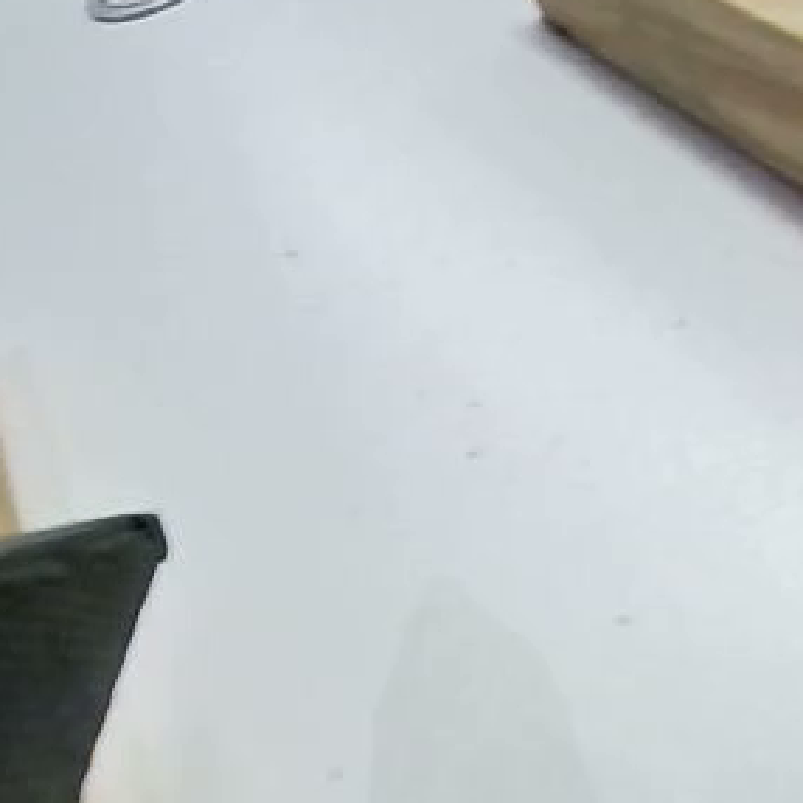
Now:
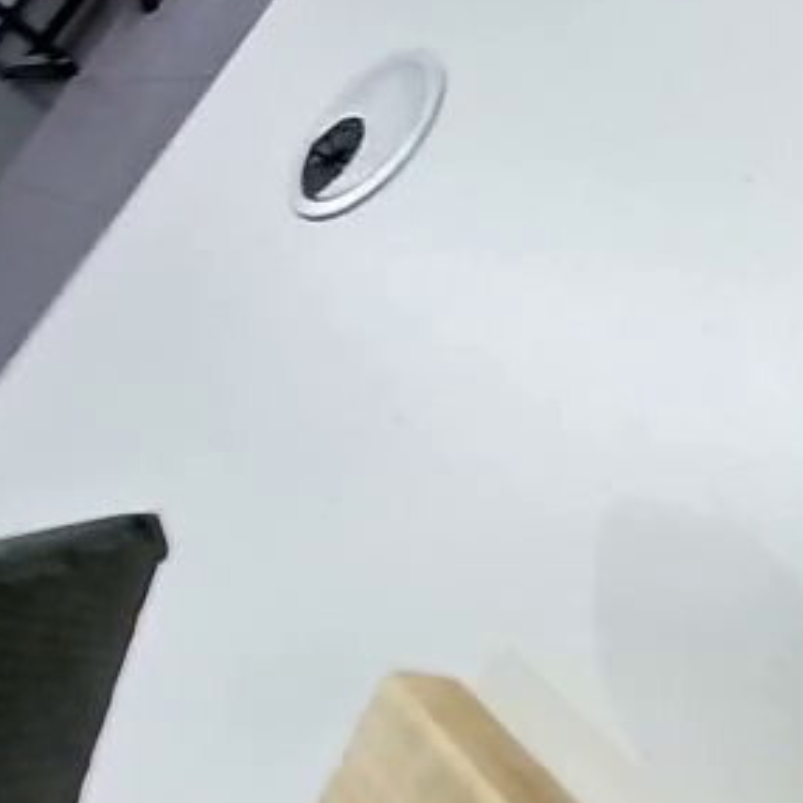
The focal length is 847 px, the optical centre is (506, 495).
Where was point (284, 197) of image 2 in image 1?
[82, 0]
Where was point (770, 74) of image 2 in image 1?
[429, 38]
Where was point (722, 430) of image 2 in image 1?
[238, 264]
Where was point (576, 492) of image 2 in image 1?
[127, 279]
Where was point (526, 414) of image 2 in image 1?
[133, 217]
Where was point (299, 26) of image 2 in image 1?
out of view
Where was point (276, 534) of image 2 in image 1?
out of view
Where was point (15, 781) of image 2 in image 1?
on the gripper
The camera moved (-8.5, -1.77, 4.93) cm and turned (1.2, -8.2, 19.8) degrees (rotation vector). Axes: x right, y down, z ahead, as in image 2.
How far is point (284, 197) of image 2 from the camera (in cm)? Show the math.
Same point in image 1: (82, 0)
Lens distortion: small
Without the rotation = (82, 0) rotated by (-1.2, 8.2, -19.8) degrees = (100, 195)
Disparity in x = 100 - 284 = -184 px
Pixels from centre = 100 - 506 = -406 px
Depth = (focal length · move right - pixels from centre · move ahead) / disparity = (847 · (-8.5) - (-406) · 4.93) / (-184) = (-7199.5 - (-2001.58)) / (-184) = -5197.92 / (-184) = 28.2 cm
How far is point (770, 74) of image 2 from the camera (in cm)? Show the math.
Same point in image 1: (429, 38)
Lens distortion: small
Without the rotation = (429, 38) rotated by (-1.2, 8.2, -19.8) degrees = (405, 98)
Disparity in x = 405 - 770 = -365 px
Pixels from centre = 405 - 506 = -101 px
Depth = (focal length · move right - pixels from centre · move ahead) / disparity = (847 · (-8.5) - (-101) · 4.93) / (-365) = (-7199.5 - (-497.93)) / (-365) = -6701.57 / (-365) = 18.4 cm
